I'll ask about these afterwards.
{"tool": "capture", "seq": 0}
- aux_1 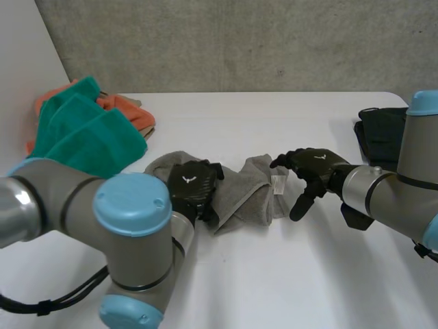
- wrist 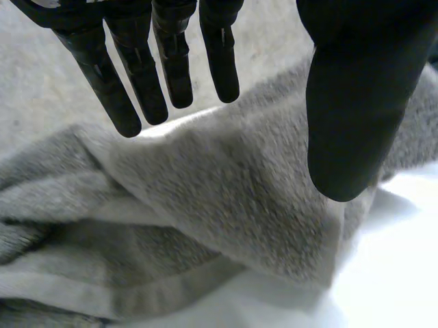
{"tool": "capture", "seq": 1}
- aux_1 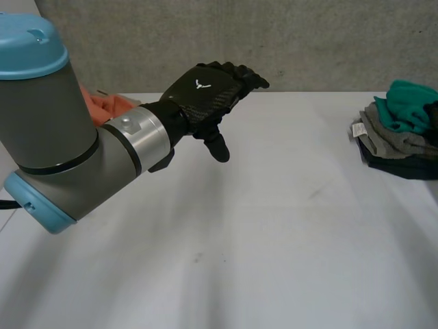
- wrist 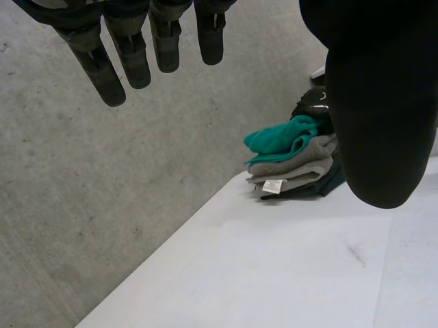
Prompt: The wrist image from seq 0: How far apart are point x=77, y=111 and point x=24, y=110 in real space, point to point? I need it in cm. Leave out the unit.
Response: 10.1

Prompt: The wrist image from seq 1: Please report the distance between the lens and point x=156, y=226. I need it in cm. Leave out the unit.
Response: 73.1

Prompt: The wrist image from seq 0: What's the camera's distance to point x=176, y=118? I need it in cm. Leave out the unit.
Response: 72.7

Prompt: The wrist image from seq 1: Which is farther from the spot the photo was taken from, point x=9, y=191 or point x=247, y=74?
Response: point x=247, y=74

